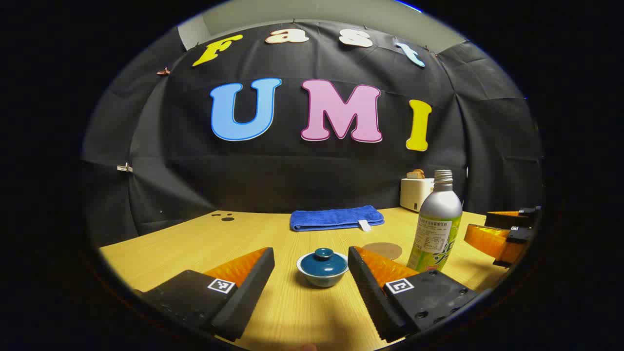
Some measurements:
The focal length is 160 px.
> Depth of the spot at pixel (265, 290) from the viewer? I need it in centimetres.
17.2
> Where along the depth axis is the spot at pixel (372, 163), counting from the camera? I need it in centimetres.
67.2
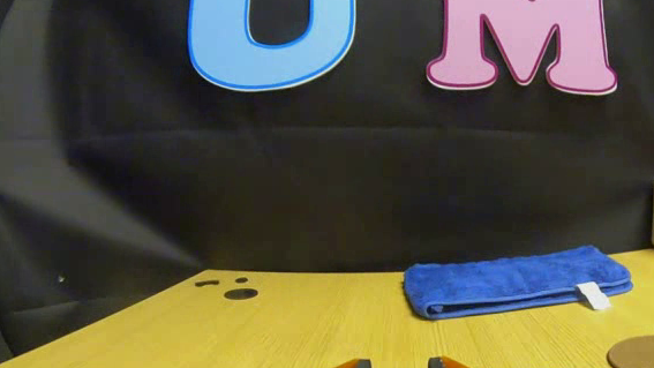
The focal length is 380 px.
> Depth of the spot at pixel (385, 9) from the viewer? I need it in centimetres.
52.9
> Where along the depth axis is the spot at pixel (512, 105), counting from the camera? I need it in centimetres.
54.8
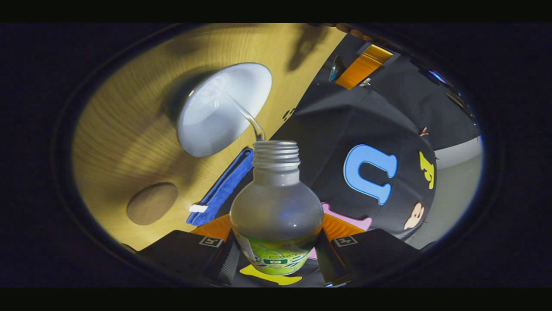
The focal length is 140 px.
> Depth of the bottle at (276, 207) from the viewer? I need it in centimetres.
7.9
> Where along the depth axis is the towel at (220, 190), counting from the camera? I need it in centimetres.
33.3
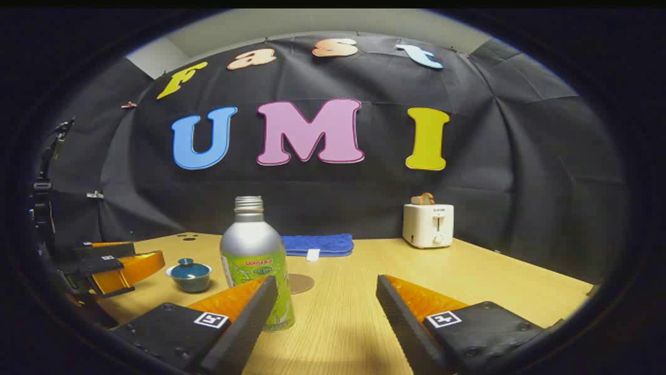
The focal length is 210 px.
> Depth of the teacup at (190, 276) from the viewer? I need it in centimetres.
23.1
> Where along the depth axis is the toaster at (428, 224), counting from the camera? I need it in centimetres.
50.6
